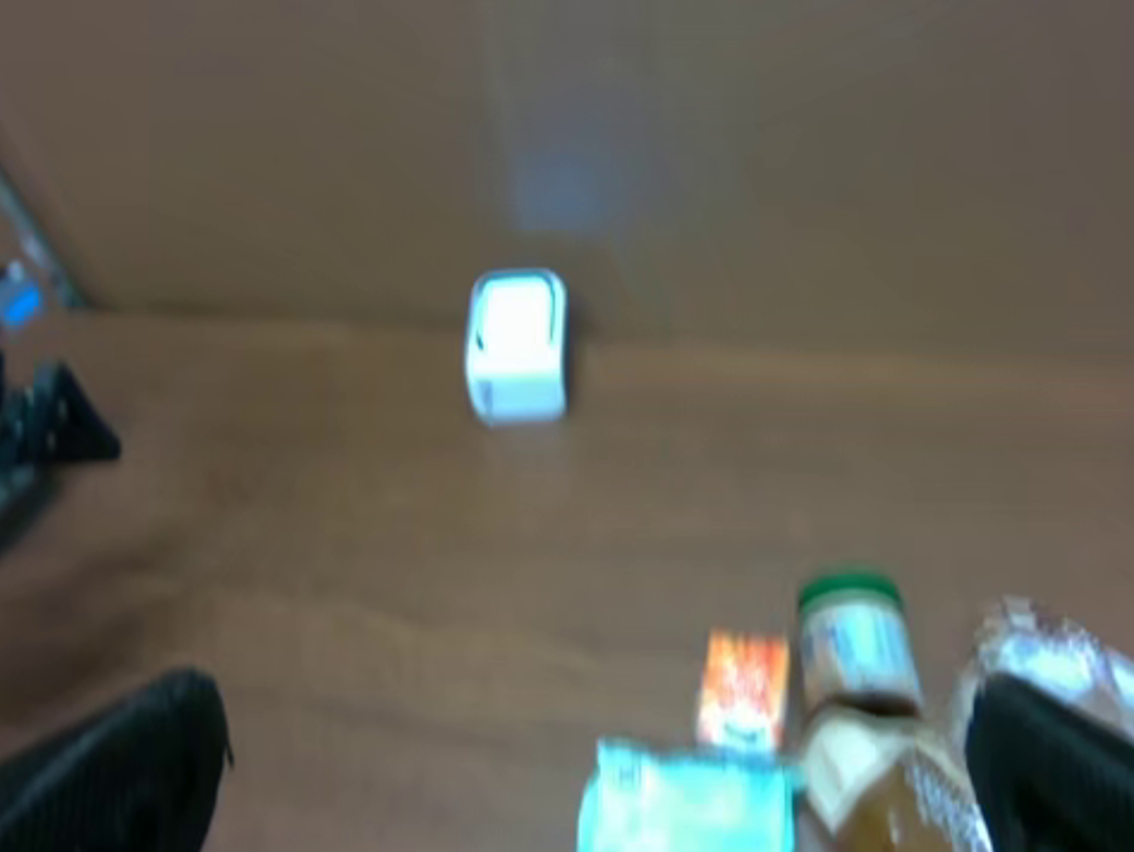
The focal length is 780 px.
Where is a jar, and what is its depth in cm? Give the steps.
Position in the image: (855, 637)
Endpoints: (860, 570), (860, 709)
Apparent span = 709 - 570 = 139 px
Actual span ≈ 8.5 cm
Distance from the camera = focal length × actual span / apparent span = 780 × 8.5 / 139 = 47.7 cm
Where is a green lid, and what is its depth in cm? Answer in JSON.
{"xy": [838, 582], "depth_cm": 48.2}
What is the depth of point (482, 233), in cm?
79.5
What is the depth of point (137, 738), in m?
0.08
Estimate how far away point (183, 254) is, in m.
0.95
